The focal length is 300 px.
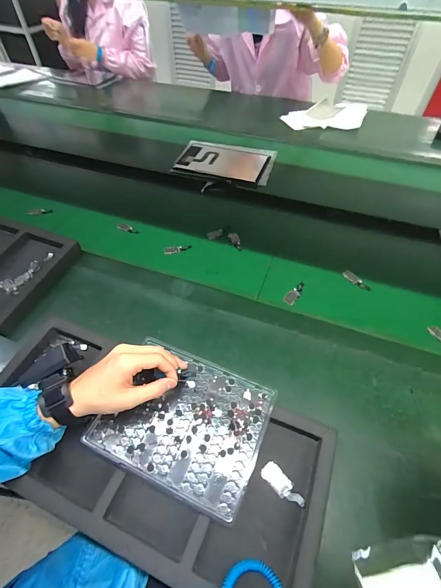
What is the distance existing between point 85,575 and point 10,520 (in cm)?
78.5

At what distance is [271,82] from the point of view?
1.263 m

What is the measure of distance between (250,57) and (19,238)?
1.116m

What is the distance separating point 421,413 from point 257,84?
1.359 m

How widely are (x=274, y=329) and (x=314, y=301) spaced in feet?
0.344

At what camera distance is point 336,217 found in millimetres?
742

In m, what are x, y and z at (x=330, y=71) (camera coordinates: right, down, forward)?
(0.399, -0.811, 1.095)

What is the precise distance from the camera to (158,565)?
0.326 meters

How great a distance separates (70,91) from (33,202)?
0.877 meters

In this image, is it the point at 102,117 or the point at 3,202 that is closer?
the point at 3,202

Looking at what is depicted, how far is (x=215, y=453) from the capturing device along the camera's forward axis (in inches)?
15.27

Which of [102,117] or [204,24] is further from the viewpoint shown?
[102,117]

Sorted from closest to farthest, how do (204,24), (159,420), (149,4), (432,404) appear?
(159,420), (432,404), (204,24), (149,4)

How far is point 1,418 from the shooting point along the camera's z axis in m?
0.353

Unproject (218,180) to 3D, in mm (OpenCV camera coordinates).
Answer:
(-5, -311, 825)

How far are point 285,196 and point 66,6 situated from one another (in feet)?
4.700

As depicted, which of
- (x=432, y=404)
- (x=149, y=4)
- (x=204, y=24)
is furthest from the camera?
(x=149, y=4)

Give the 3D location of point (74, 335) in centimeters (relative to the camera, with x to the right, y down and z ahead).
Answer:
(-24.2, 6.9, 49.9)

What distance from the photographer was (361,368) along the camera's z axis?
0.491 m

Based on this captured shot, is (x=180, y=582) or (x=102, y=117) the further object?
(x=102, y=117)

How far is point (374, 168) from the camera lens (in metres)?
0.907

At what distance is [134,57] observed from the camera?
4.462 feet

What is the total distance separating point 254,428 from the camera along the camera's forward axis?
40.3cm
